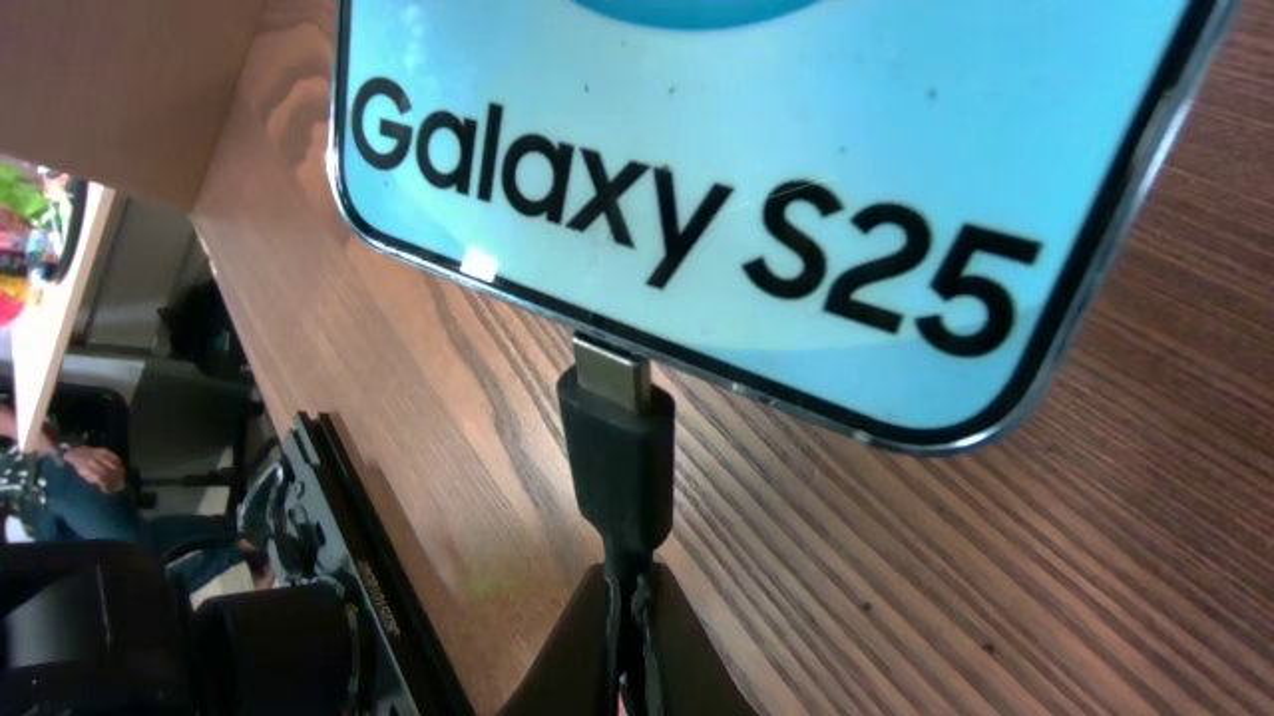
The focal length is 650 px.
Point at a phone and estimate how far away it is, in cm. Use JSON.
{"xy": [807, 189], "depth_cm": 4.7}
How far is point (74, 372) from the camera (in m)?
1.871
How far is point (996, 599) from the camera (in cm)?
16.4
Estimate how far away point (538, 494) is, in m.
0.275
